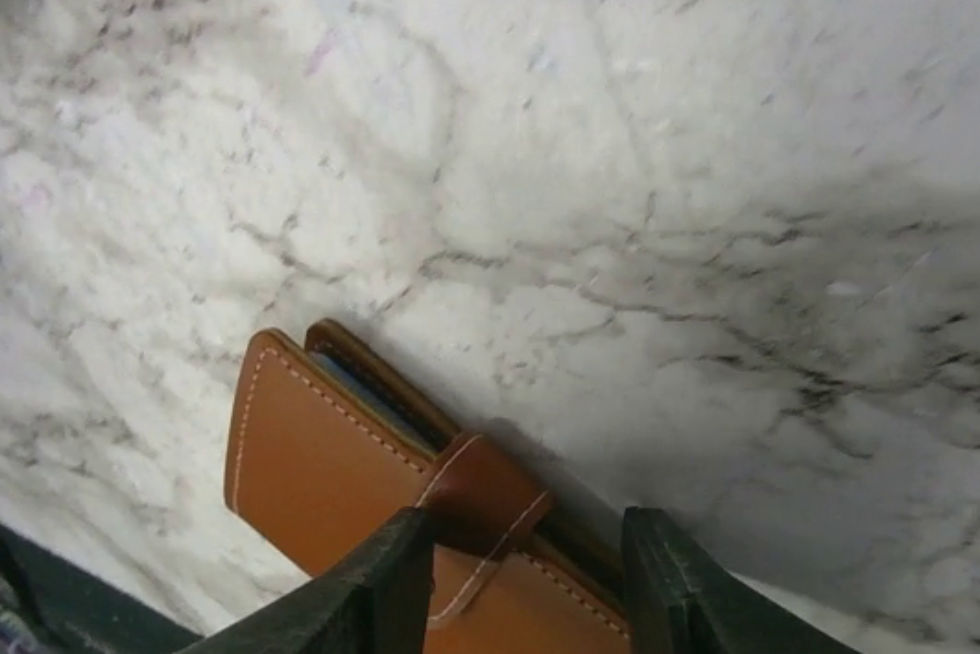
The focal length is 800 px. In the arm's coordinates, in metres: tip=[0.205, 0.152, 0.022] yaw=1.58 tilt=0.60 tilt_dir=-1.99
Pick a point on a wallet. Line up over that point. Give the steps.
Wallet: pixel (351, 453)
Going straight down, the gripper lands at: (532, 519)
Offset right in the picture: about -0.039 m
Offset up in the picture: about 0.003 m
Picture right, in the arm's axes = (cos(yaw), sin(yaw)) = (cos(1.58), sin(1.58)) = (-0.009, 1.000)
Picture up, in the arm's axes = (-sin(yaw), cos(yaw)) = (-1.000, -0.009)
Move = offset right * picture right + offset up * picture up = -0.039 * (-0.009, 1.000) + 0.003 * (-1.000, -0.009) = (-0.003, -0.039) m
New position = tip + move = (0.205, 0.152) + (-0.003, -0.039) = (0.202, 0.113) m
Distance to move = sqrt((-0.003)^2 + (-0.039)^2) = 0.039 m
Already lined up (within 0.02 m)? 0.039 >= 0.02, so no
